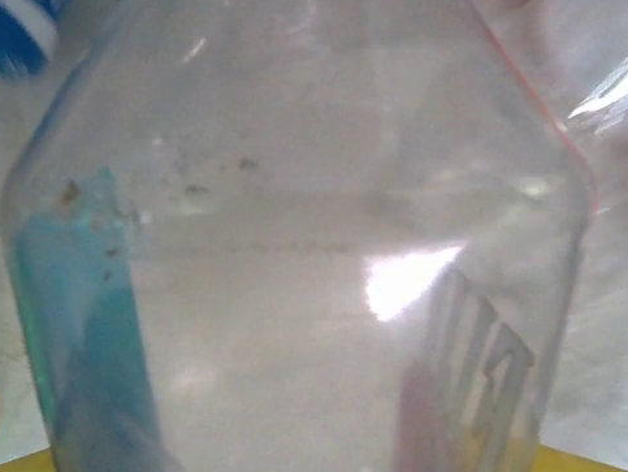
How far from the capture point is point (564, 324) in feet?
0.58

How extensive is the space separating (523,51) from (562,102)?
0.02 m

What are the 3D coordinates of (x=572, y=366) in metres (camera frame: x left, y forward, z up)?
(-0.092, 0.183, -0.046)

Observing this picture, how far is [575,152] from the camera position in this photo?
0.16 m

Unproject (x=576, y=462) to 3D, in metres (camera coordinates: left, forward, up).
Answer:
(-0.037, 0.073, -0.032)

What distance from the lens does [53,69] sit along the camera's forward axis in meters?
0.14

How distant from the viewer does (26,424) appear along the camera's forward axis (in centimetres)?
15.7

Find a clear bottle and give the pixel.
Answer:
(298, 269)

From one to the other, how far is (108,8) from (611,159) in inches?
6.15

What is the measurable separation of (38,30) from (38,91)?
4.2 centimetres

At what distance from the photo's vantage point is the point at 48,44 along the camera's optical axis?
4.08 inches

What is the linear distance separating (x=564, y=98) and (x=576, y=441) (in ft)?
0.41

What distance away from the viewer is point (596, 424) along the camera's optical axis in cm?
19.0

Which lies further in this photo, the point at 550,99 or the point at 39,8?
the point at 550,99

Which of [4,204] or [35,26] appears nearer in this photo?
[35,26]

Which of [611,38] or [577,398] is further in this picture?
[577,398]

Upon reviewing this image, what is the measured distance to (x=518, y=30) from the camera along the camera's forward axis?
15.2 cm

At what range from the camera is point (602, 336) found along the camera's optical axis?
0.595ft
